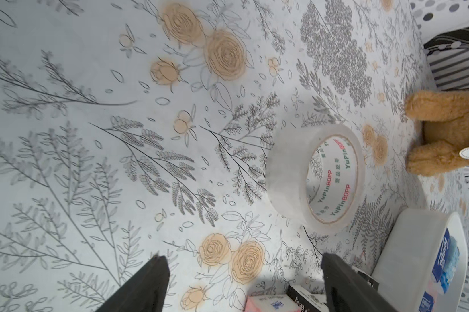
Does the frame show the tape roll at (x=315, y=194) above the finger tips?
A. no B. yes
B. yes
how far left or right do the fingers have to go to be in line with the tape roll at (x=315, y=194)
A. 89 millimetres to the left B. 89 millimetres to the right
B. 89 millimetres to the right
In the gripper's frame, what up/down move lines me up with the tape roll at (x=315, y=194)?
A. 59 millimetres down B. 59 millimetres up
A. 59 millimetres down
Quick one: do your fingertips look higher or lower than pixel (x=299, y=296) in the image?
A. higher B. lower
A. higher
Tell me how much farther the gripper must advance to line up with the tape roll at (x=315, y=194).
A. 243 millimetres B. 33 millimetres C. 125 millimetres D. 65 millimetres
C. 125 millimetres
